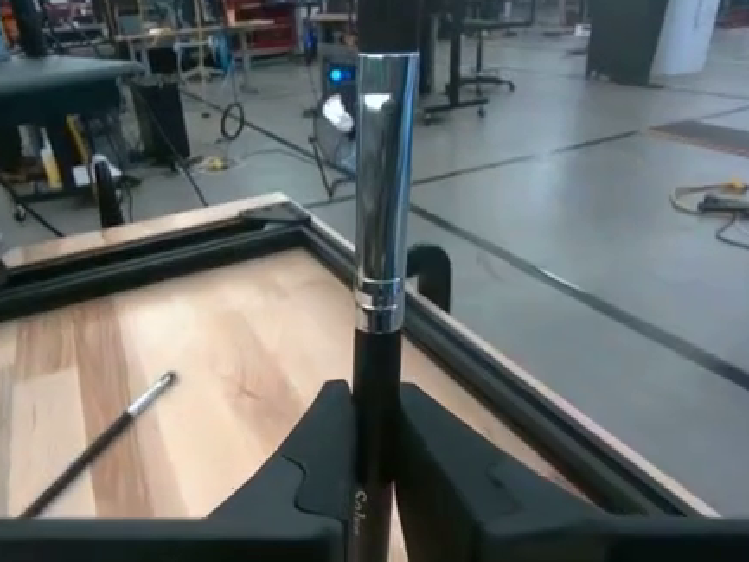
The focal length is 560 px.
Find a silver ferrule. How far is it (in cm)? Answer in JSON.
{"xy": [388, 70], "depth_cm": 8.0}
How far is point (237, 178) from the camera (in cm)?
348.8
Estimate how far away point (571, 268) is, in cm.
225.0
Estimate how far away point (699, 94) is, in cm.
437.5
